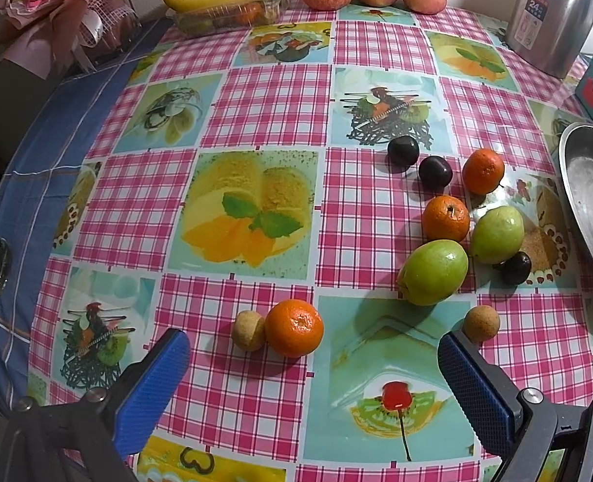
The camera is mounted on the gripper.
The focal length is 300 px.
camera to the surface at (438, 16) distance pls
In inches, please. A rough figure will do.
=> 13 in
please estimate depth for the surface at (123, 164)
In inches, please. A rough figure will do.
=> 11 in
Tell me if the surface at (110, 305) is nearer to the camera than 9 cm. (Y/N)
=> N
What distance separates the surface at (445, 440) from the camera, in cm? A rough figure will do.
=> 15 cm
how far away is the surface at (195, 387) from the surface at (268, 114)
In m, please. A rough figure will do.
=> 0.25 m
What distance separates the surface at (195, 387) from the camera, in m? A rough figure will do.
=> 0.19 m
